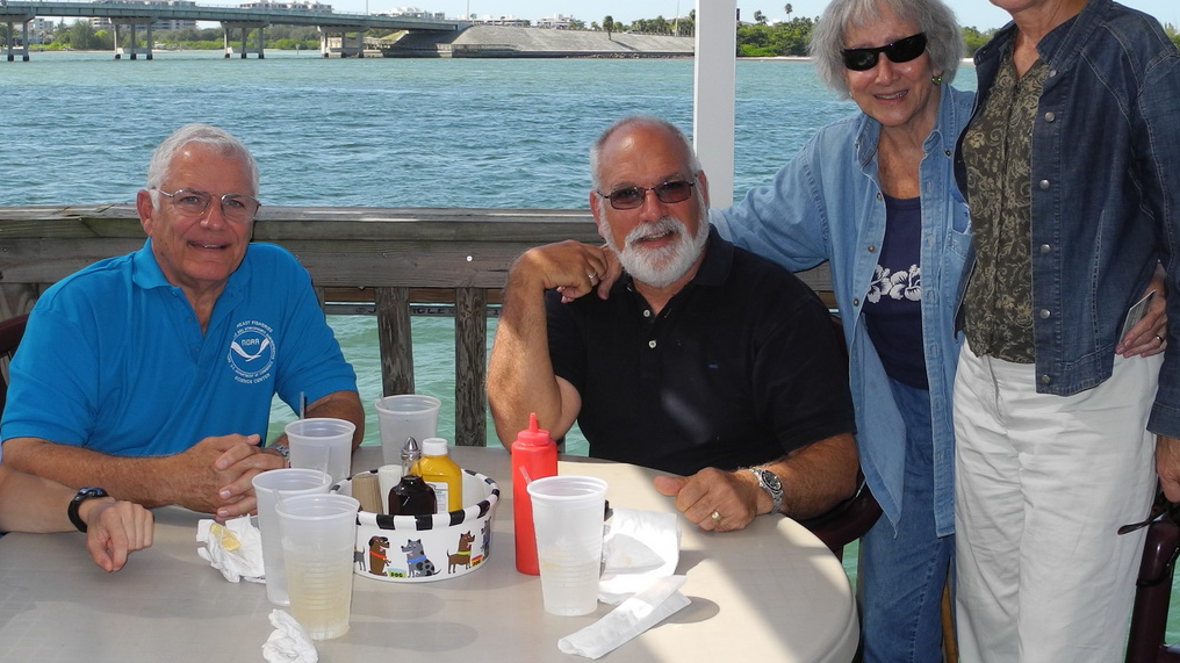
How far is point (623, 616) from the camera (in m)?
1.369
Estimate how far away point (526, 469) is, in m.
1.598
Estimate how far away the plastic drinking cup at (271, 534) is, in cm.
147.6
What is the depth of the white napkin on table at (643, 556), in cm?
158.6
